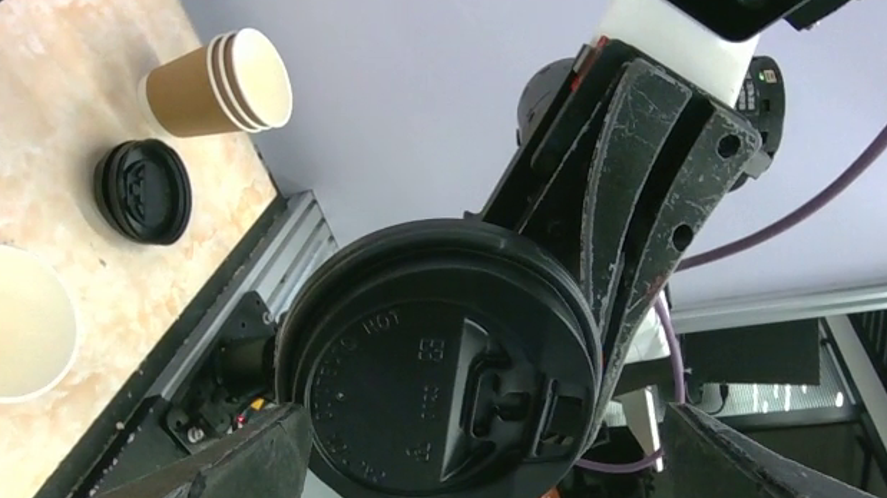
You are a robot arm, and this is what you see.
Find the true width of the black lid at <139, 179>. about 8.3 cm
